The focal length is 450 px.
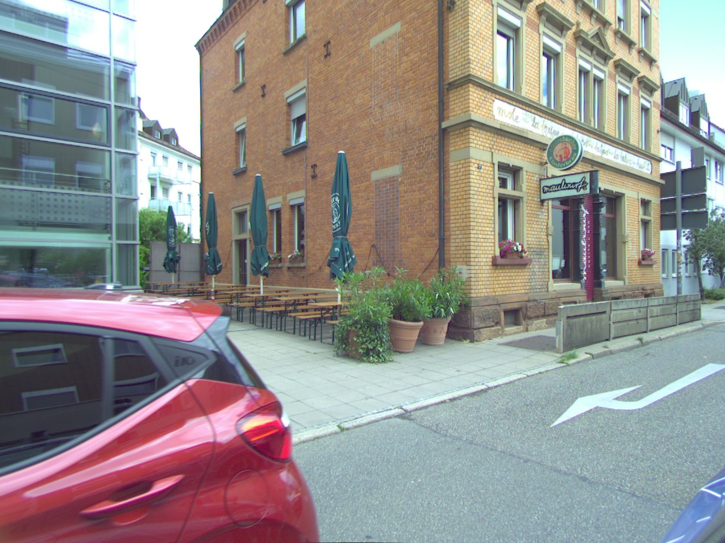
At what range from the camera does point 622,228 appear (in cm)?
1427

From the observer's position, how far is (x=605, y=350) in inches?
326

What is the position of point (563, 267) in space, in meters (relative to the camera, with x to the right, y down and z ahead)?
(5.55, -0.10, 12.53)

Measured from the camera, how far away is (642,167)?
48.6 ft

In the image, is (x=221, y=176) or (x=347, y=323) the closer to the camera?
(x=347, y=323)

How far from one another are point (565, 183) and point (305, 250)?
7.44 metres

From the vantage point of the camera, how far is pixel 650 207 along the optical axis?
51.6 feet

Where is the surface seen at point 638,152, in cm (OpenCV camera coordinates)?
(896, -372, 1473)

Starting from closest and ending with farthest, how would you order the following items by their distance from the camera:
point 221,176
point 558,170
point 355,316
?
point 355,316 → point 558,170 → point 221,176

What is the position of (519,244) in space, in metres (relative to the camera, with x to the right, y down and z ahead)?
(3.40, -0.58, 9.81)

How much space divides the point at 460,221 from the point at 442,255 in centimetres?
77

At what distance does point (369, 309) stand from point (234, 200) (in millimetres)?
12165

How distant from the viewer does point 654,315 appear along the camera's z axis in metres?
10.9

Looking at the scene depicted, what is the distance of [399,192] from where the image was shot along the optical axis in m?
10.7

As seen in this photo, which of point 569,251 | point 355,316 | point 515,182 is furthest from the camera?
point 569,251

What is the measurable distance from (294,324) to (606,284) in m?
8.94

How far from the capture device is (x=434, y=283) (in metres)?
8.80

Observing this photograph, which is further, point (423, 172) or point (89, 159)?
point (89, 159)

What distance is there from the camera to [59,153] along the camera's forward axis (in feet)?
37.2

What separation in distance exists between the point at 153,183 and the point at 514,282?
41.9 metres

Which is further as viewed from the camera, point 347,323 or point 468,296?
point 468,296

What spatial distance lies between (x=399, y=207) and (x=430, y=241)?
49.5 inches

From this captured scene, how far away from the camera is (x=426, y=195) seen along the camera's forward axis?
1003 centimetres
